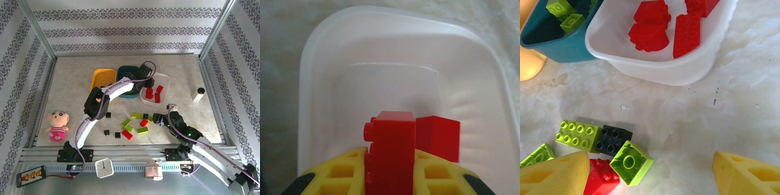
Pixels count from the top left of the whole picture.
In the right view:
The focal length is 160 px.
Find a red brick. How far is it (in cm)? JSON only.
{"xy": [601, 176], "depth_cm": 15.9}
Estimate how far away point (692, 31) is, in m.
0.193
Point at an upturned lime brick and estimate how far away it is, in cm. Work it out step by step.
Pixel: (631, 162)
Endpoints: (616, 153), (644, 174)
Size in pixels = sqrt((644 - 616)^2 + (174 - 153)^2) = 35 px
Actual size: about 3.6 cm
Depth = focal length * actual size / size in pixels = 160 * 3.6 / 35 = 16.5 cm
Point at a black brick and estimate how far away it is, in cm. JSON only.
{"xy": [613, 140], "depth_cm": 18.0}
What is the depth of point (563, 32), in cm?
34.1
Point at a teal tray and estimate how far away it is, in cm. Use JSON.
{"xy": [556, 48], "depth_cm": 24.0}
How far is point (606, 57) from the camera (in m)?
0.175
